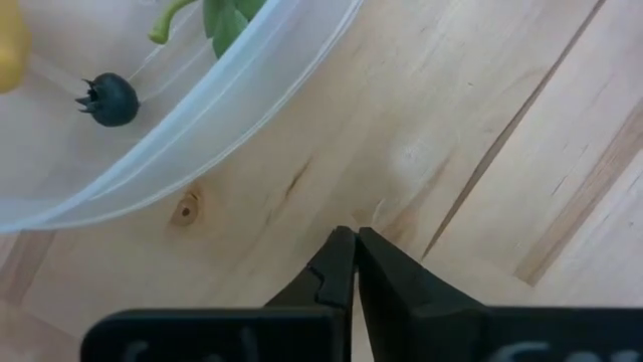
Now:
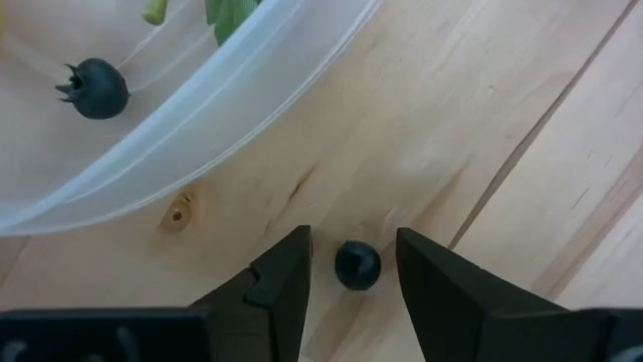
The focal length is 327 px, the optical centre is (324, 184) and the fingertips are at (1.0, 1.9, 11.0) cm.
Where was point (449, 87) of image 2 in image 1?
[431, 86]
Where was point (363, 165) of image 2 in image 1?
[354, 159]
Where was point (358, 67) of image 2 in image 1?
[345, 71]
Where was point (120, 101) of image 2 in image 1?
[131, 110]
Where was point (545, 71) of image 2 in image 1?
[521, 67]
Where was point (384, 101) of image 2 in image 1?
[370, 100]
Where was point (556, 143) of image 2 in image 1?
[533, 135]
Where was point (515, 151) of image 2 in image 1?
[495, 143]
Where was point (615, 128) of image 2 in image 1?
[589, 118]
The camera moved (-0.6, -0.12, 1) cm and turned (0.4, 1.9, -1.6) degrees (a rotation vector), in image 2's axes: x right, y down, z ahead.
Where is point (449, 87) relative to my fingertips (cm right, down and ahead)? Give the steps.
Same point in image 1: (431, 86)
Lens distortion: small
With the camera's turn undone = (431, 86) rotated by (-0.4, -1.9, 1.6) degrees = (422, 92)
Shift in x = 422 - 449 = -27 px
Pixels from centre = 422 - 324 = 98 px
Depth = (focal length × move right - pixels from centre × move ahead) / shift = (327 × (-0.6) - 98 × 1) / (-27) = (-196.2 - 98) / (-27) = -294.2 / (-27) = 10.9 cm
Right of the camera = (x - centre x) × depth / focal length = (449 - 324) × 10.9 / 327 = 4.2 cm
Down from the camera = (y - centre y) × depth / focal length = (87 - 184) × 10.9 / 327 = -3.2 cm
Offset = (right, down, depth) - fingertips = (4.2, -3.2, 10.9) - (1.0, 1.9, 11.0) = (3.2, -5.1, -0.1) cm
Between the fingers? no
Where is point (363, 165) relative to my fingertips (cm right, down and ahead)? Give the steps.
Same point in image 1: (354, 159)
Lens distortion: small
With the camera's turn undone = (354, 159) rotated by (-0.4, -1.9, 1.6) degrees = (344, 162)
Shift in x = 344 - 363 = -19 px
Pixels from centre = 344 - 324 = 20 px
Depth = (focal length × move right - pixels from centre × move ahead) / shift = (327 × (-0.6) - 20 × 1) / (-19) = (-196.2 - 20) / (-19) = -216.2 / (-19) = 11.4 cm
Right of the camera = (x - centre x) × depth / focal length = (363 - 324) × 11.4 / 327 = 1.4 cm
Down from the camera = (y - centre y) × depth / focal length = (165 - 184) × 11.4 / 327 = -0.7 cm
Offset = (right, down, depth) - fingertips = (1.4, -0.7, 11.4) - (1.0, 1.9, 11.0) = (0.4, -2.6, 0.4) cm
Between the fingers? no
